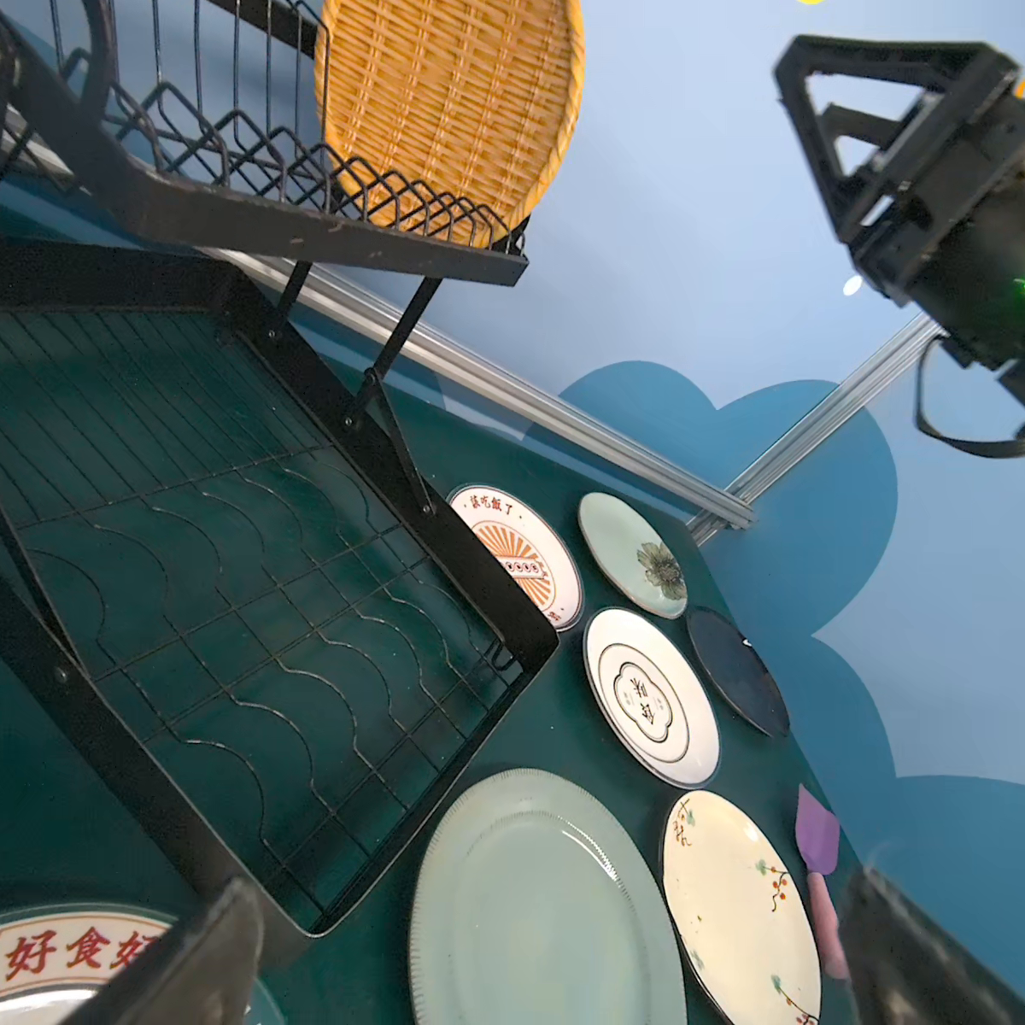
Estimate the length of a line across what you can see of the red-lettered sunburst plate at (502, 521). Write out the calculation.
Real size ≈ 17.1 cm
Edges: (474, 484), (580, 610)
Size in pixels = √((580 - 474)² + (610 - 484)²) = 165 px
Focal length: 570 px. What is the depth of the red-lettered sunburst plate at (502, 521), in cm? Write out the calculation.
Distance from the camera = focal length · real size / size in pixels = 570 · 17.1 / 165 = 59.1 cm
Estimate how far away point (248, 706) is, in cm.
33.5
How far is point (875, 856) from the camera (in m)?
0.773
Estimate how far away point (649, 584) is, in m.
0.772
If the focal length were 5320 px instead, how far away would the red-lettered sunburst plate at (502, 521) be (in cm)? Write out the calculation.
Distance from the camera = focal length · real size / size in pixels = 5320 · 17.1 / 165 = 551.3 cm
